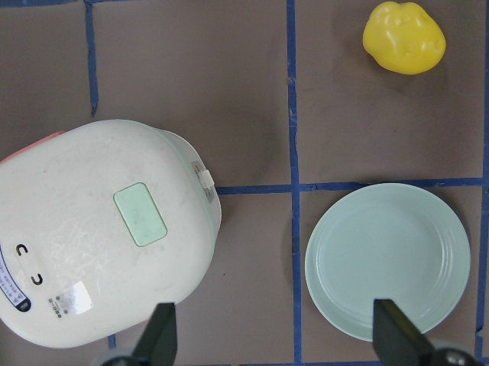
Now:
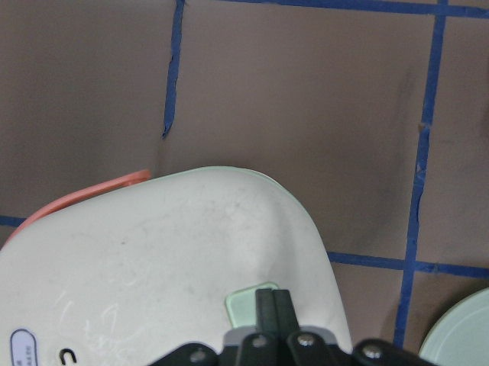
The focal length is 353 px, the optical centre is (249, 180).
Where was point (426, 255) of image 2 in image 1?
[306, 178]
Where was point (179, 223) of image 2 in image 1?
[77, 154]
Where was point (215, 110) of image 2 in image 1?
[129, 88]
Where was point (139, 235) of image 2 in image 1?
[54, 166]
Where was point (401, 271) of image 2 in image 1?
[290, 193]
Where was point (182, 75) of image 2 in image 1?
[99, 64]
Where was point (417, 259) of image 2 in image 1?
[300, 182]
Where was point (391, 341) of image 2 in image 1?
[290, 246]
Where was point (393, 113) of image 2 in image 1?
[266, 73]
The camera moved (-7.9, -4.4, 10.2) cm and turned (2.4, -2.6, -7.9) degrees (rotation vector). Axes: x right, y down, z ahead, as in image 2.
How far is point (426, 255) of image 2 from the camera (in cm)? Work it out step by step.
Same point in image 1: (306, 178)
Lens distortion: small
Corrected for the turn = (306, 178) rotated by (-2.4, 2.6, 7.9) degrees = (321, 202)
Parallax in x = 321 - 426 = -105 px
Pixels from centre = 321 - 249 = 72 px
Depth = (focal length × move right - pixels from centre × move ahead) / parallax = (353 × (-7.9) - 72 × 10.2) / (-105) = (-2788.7 - 734.4) / (-105) = -3523.1 / (-105) = 33.6 cm
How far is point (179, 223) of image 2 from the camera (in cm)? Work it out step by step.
Same point in image 1: (77, 154)
Lens distortion: small
Corrected for the turn = (77, 154) rotated by (-2.4, 2.6, 7.9) degrees = (101, 147)
Parallax in x = 101 - 179 = -78 px
Pixels from centre = 101 - 249 = -148 px
Depth = (focal length × move right - pixels from centre × move ahead) / parallax = (353 × (-7.9) - (-148) × 10.2) / (-78) = (-2788.7 - (-1509.6)) / (-78) = -1279.1 / (-78) = 16.4 cm
